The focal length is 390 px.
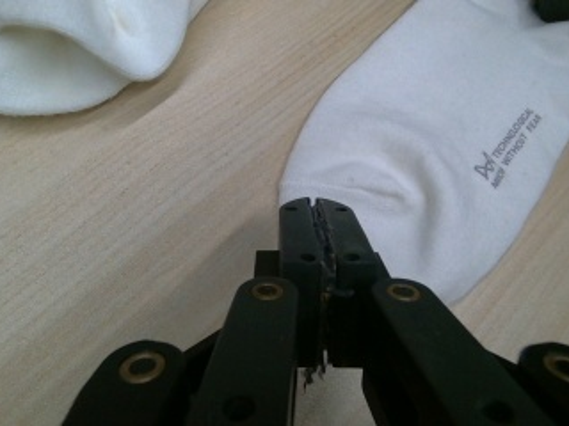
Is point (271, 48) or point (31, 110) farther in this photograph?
point (271, 48)

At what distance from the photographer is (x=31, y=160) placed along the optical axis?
0.11m

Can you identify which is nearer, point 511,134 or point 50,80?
point 50,80

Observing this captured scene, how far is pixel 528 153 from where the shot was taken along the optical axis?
0.474 feet

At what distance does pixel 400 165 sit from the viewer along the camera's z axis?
13.2 centimetres

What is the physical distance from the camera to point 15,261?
3.87 inches

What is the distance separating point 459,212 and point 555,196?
44 mm

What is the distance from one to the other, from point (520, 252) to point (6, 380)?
0.15 metres

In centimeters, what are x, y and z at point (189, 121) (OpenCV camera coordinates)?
(-3.0, -2.9, 12.2)

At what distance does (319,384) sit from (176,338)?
0.132ft

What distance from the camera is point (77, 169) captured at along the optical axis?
0.358 ft

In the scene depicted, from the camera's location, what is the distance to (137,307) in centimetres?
10.1

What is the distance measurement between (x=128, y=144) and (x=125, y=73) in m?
0.02

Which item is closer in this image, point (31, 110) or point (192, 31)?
point (31, 110)

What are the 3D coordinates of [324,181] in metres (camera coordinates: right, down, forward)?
(0.012, -0.010, 0.121)

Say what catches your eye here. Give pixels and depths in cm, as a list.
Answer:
- crumpled white cotton sock (36, 54): 11.0 cm

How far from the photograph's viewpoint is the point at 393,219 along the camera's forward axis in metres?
0.12

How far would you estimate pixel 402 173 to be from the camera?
13.1 centimetres
